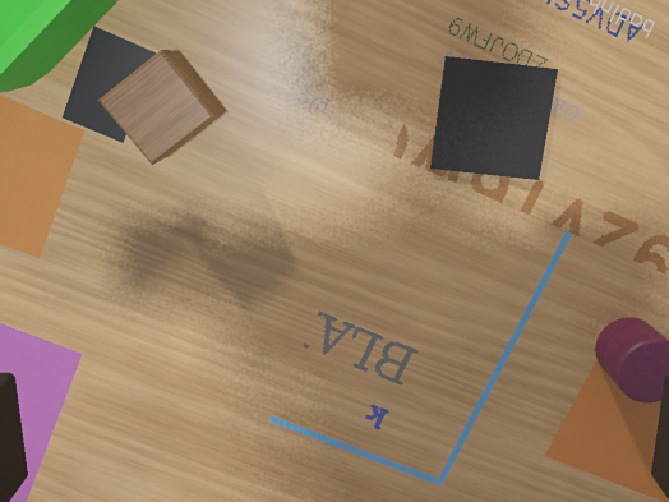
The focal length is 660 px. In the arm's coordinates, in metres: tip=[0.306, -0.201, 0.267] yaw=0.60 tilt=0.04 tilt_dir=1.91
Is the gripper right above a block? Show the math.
Block: pixel (162, 105)
Going straight down, the gripper lands at: (339, 190)
Error right in the picture ≈ -0.072 m
Error up in the picture ≈ 0.041 m
Picture right, in the arm's axes = (cos(yaw), sin(yaw)) = (cos(0.60), sin(0.60)) = (0.825, 0.565)
Picture up, in the arm's axes = (-sin(yaw), cos(yaw)) = (-0.565, 0.825)
Move = error right * picture right + error up * picture up = -0.072 * (0.825, 0.565) + 0.041 * (-0.565, 0.825) = (-0.083, -0.007) m
Goal = tip + move = (0.306, -0.201) + (-0.083, -0.007) = (0.223, -0.208) m
Length of the move = sqrt((-0.083)^2 + (-0.007)^2) = 0.083 m
Lined up (within 0.02 m)? 0.083 >= 0.02, so no
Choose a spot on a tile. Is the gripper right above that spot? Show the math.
Tile: pixel (493, 118)
Going straight down, the gripper lands at: (339, 190)
Error right in the picture ≈ 0.068 m
Error up in the picture ≈ 0.034 m
Picture right, in the arm's axes = (cos(yaw), sin(yaw)) = (cos(0.60), sin(0.60)) = (0.825, 0.565)
Picture up, in the arm's axes = (-sin(yaw), cos(yaw)) = (-0.565, 0.825)
Move = error right * picture right + error up * picture up = 0.068 * (0.825, 0.565) + 0.034 * (-0.565, 0.825) = (0.037, 0.066) m
Goal = tip + move = (0.306, -0.201) + (0.037, 0.066) = (0.343, -0.135) m
Length of the move = sqrt(0.037^2 + 0.066^2) = 0.076 m
Lined up (within 0.02 m)? 0.076 >= 0.02, so no
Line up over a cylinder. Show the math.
Cylinder: pixel (637, 358)
Going straight down, the gripper lands at: (339, 190)
Error right in the picture ≈ 0.134 m
Error up in the picture ≈ -0.070 m
Picture right, in the arm's axes = (cos(yaw), sin(yaw)) = (cos(0.60), sin(0.60)) = (0.825, 0.565)
Picture up, in the arm's axes = (-sin(yaw), cos(yaw)) = (-0.565, 0.825)
Move = error right * picture right + error up * picture up = 0.134 * (0.825, 0.565) + (-0.070) * (-0.565, 0.825) = (0.150, 0.018) m
Goal = tip + move = (0.306, -0.201) + (0.150, 0.018) = (0.456, -0.183) m
Length of the move = sqrt(0.150^2 + 0.018^2) = 0.151 m
Lined up to begin with (within 0.02 m)? 0.151 >= 0.02, so no
